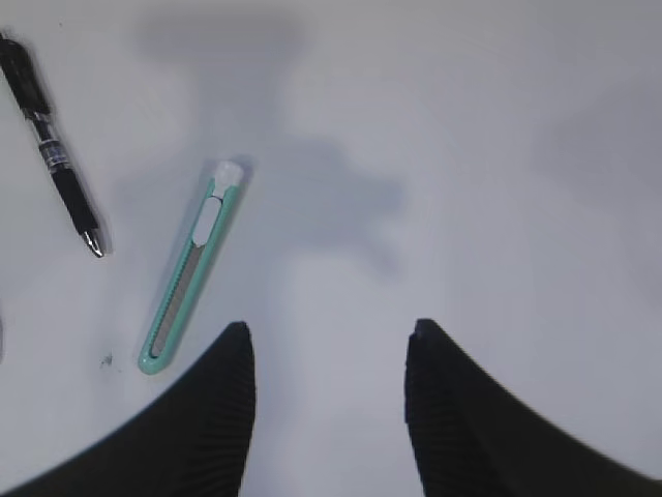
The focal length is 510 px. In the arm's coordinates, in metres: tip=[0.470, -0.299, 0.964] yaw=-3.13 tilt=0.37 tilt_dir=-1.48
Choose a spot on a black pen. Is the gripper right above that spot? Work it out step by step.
Black pen: pixel (14, 59)
Where the gripper would land: (331, 256)
Offset right in the image ≈ -0.183 m
Offset up in the image ≈ 0.114 m
Image right, in the arm's axes = (cos(yaw), sin(yaw)) = (cos(-3.13), sin(-3.13)) = (-1.000, -0.012)
Image up, in the arm's axes = (-sin(yaw), cos(yaw)) = (0.012, -1.000)
Move = offset right × image right + offset up × image up = -0.183 × (-1.000, -0.012) + 0.114 × (0.012, -1.000) = (0.184, -0.112) m
New position = tip + move = (0.470, -0.299) + (0.184, -0.112) = (0.654, -0.411) m
Length of the move = √(0.184² + (-0.112)²) = 0.215 m
Lined up (within 0.02 m)? 0.215 ≥ 0.02, so no
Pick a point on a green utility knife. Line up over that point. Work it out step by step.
Green utility knife: pixel (184, 285)
Where the gripper would land: (331, 256)
Offset right in the image ≈ -0.084 m
Offset up in the image ≈ -0.015 m
Image right, in the arm's axes = (cos(yaw), sin(yaw)) = (cos(-3.13), sin(-3.13)) = (-1.000, -0.012)
Image up, in the arm's axes = (-sin(yaw), cos(yaw)) = (0.012, -1.000)
Move = offset right × image right + offset up × image up = -0.084 × (-1.000, -0.012) + (-0.015) × (0.012, -1.000) = (0.084, 0.016) m
New position = tip + move = (0.470, -0.299) + (0.084, 0.016) = (0.554, -0.283) m
Length of the move = √(0.084² + 0.016²) = 0.086 m
Lined up before the move (within 0.02 m)? 0.086 ≥ 0.02, so no
